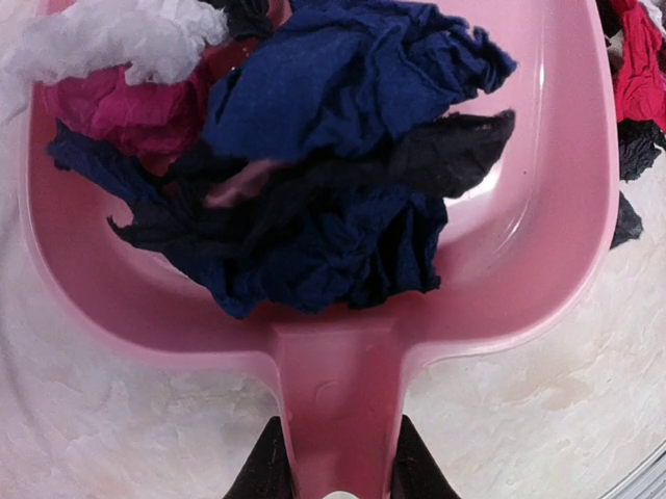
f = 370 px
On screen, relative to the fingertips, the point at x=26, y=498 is lower.
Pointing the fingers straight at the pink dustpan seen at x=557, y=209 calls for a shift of 66 millimetres to the right and 56 millimetres up.
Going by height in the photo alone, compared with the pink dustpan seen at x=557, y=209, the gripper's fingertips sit lower.
